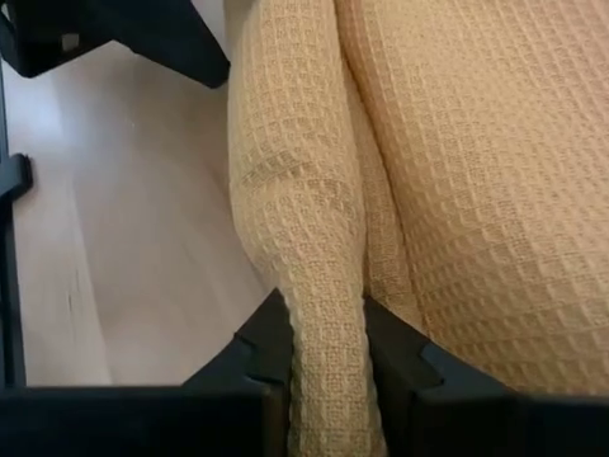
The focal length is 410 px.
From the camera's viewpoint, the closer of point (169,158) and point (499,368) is point (499,368).
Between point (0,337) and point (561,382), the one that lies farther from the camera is point (0,337).
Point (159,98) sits 0.174 m from the camera.
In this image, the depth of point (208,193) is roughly 0.145 m.
